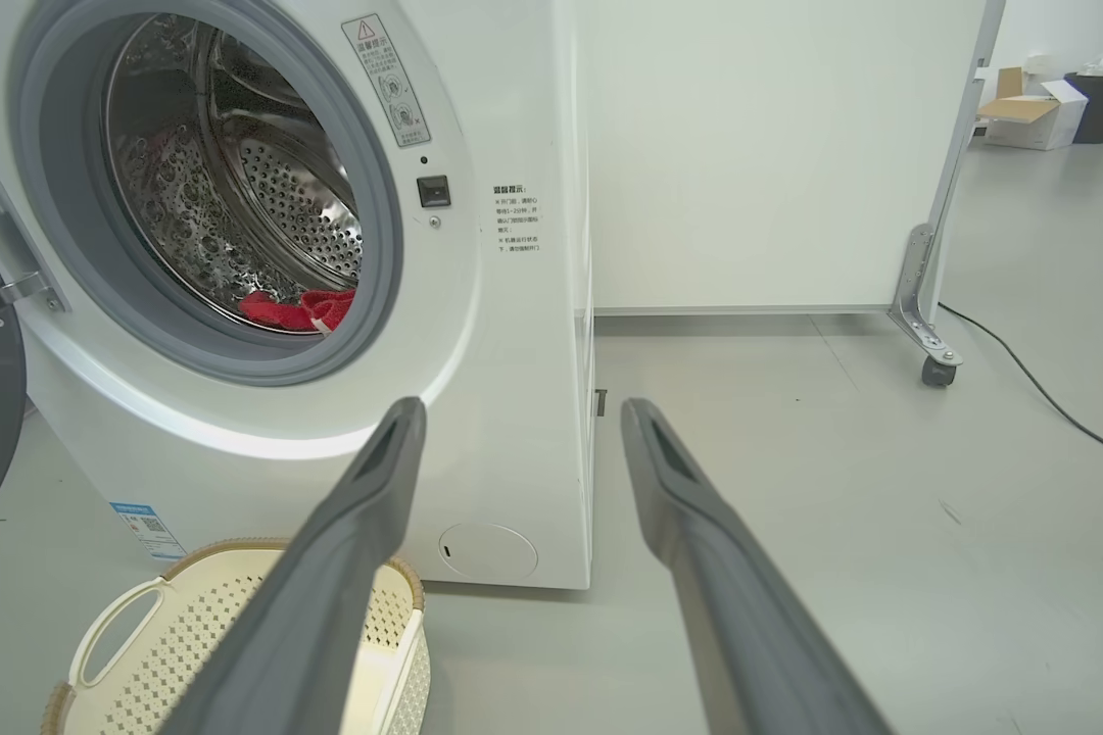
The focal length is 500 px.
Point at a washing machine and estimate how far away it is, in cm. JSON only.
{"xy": [220, 212], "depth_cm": 69.3}
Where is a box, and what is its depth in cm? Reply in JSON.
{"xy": [1032, 118], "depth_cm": 190.7}
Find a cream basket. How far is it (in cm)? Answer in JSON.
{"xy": [120, 702], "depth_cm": 41.1}
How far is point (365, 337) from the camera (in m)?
0.409
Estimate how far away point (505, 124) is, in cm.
29.6
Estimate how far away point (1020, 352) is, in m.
0.854
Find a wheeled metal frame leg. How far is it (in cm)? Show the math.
Location: (905, 309)
Edge pixels: (907, 249), (935, 385)
Apparent span = √((935 − 907)² + (385 − 249)²) = 139 px
Real span ≈ 23.5 cm
Distance from the camera = focal length × real span / apparent span = 500 × 23.5 / 139 = 84.5 cm
